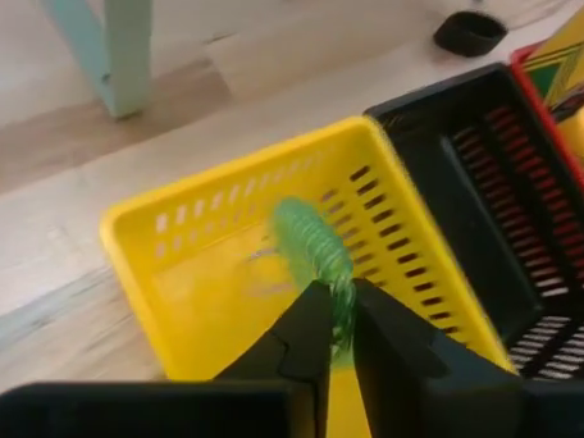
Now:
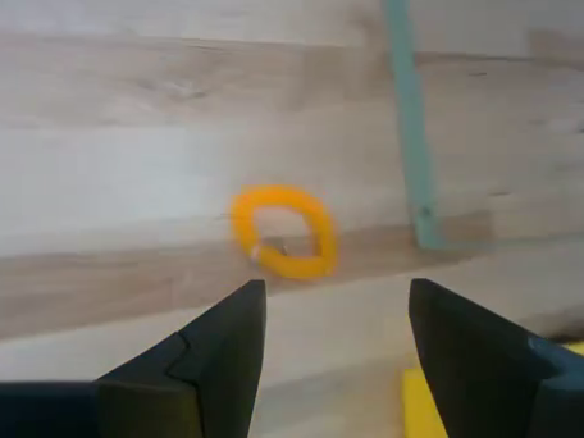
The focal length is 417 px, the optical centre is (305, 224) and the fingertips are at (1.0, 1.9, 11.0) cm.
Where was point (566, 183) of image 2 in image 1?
[300, 12]
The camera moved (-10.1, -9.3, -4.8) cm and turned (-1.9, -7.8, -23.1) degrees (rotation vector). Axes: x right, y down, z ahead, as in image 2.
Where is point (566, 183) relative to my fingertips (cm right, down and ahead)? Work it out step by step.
In image 1: (300, 12)
Lens distortion: small
Corrected for the turn = (300, 12) rotated by (1.9, 7.8, 23.1) degrees = (446, 17)
Parallax in y = 17 − 183 = -166 px
Pixels from centre = 17 − 224 = -207 px
Depth = (focal length × move down − pixels from centre × move ahead) / parallax = (417 × (-9.3) − (-207) × (-4.8)) / (-166) = (-3878.1 − 993.6) / (-166) = -4871.7 / (-166) = 29.3 cm
Right of the camera ≈ 18.6 cm
Down from the camera ≈ -2.9 cm
From the fingertips = (right, down, depth) − fingertips = (18.6, -2.9, 29.3) − (1.0, 1.9, 11.0) = (17.6, -4.8, 18.3) cm
Would the fingertips close on that exact spot? no
